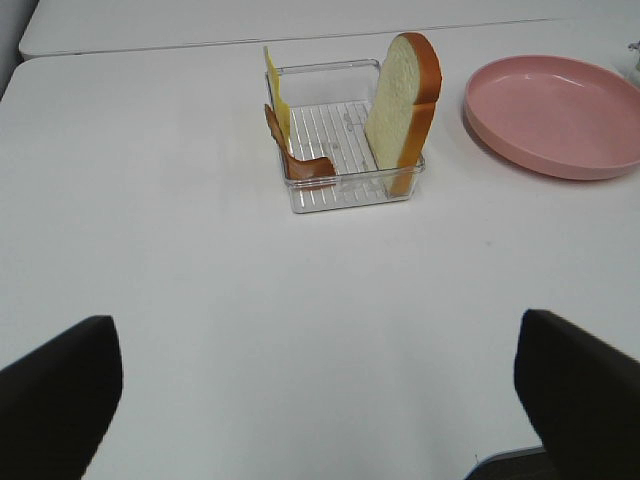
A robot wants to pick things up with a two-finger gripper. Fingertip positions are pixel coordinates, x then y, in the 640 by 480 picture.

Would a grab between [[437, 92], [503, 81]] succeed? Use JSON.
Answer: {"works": false, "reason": "finger_hits_object"}

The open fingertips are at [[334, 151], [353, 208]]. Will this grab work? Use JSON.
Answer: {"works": true}

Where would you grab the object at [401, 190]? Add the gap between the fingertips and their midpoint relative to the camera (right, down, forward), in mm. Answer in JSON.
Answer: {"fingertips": [[333, 151], [359, 208]], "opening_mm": 85, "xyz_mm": [28, -40, 494]}

